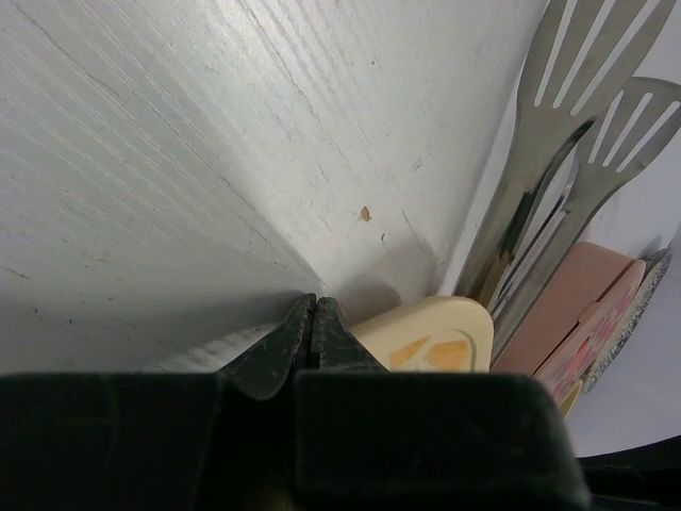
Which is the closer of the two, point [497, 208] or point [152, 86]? point [152, 86]
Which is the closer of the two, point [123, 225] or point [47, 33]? point [47, 33]
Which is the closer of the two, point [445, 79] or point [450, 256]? point [445, 79]
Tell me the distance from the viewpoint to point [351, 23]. 11.1 centimeters
